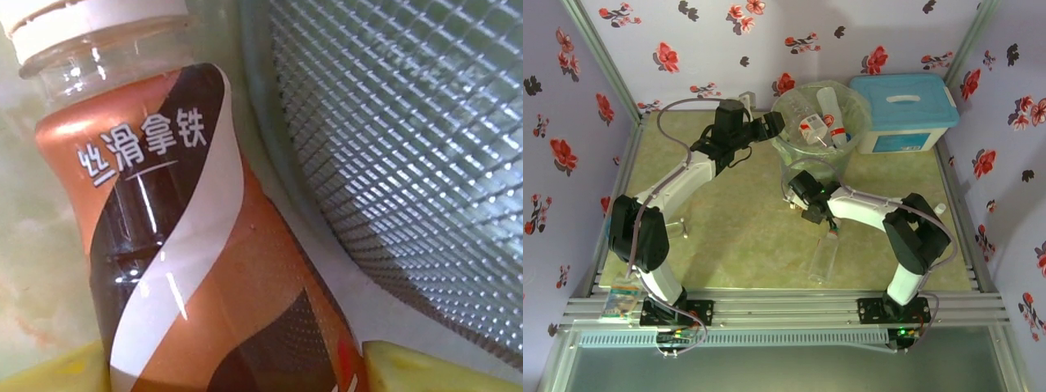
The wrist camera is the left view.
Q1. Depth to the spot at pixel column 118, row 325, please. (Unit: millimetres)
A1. 75mm

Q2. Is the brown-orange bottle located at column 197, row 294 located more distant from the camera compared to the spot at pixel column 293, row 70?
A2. No

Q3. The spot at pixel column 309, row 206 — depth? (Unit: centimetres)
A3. 12.9cm

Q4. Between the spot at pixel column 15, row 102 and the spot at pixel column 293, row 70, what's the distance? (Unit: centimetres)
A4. 6.4cm

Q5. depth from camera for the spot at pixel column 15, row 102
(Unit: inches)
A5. 3.7in

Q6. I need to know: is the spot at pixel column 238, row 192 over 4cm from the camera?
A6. Yes

